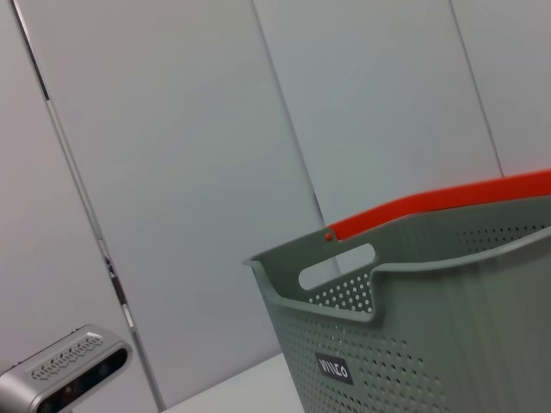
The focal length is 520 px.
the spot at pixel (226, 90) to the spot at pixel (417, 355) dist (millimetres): 637
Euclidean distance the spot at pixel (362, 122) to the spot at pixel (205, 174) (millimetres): 269
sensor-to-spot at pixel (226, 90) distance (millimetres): 872
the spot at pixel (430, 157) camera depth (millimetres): 657
